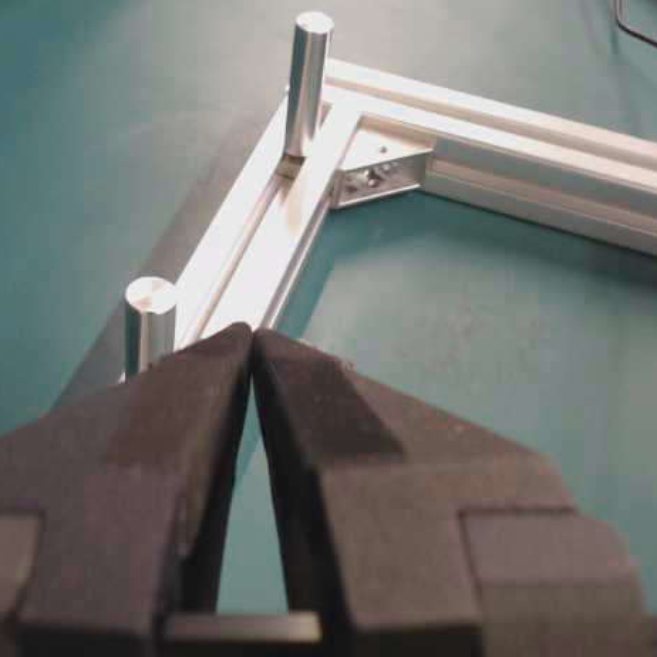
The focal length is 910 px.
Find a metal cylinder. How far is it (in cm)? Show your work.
Position in the image: (150, 300)
Endpoints: (125, 327), (174, 327)
Size in pixels = 174 - 125 = 49 px
Real size ≈ 1.1 cm
Distance = focal length * real size / size in pixels = 910 * 1.1 / 49 = 20.4 cm
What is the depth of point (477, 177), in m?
0.353
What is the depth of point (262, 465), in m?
0.274
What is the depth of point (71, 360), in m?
0.297
